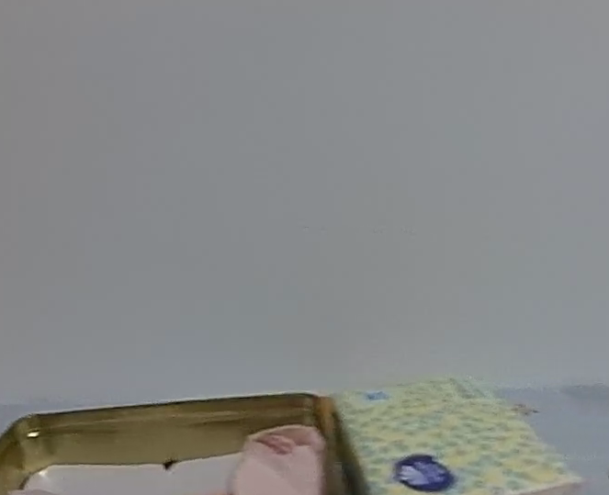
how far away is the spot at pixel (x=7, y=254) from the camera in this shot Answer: Somewhere near 16.7 in.
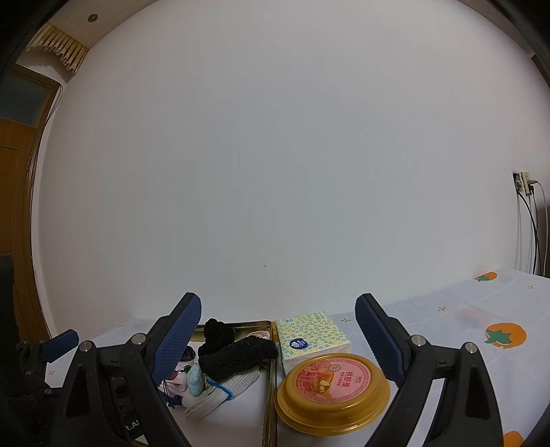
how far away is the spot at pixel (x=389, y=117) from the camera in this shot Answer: Somewhere near 15.2 in.
